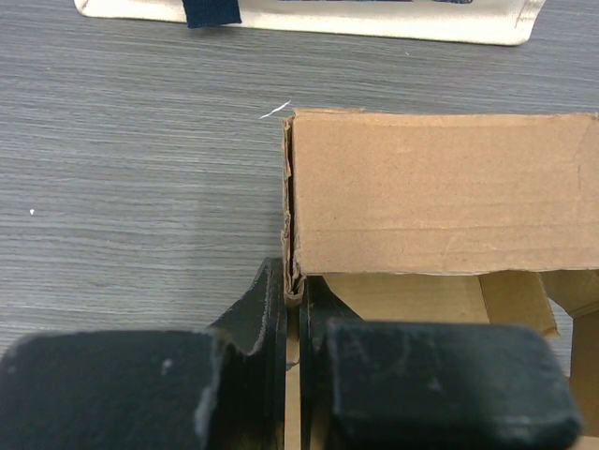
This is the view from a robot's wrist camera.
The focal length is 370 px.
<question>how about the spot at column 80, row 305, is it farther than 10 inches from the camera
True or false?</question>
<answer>false</answer>
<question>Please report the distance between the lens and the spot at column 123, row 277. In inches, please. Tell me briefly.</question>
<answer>Close to 7.9 inches.</answer>
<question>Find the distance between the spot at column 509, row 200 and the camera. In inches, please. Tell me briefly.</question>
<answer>Roughly 3.9 inches.</answer>
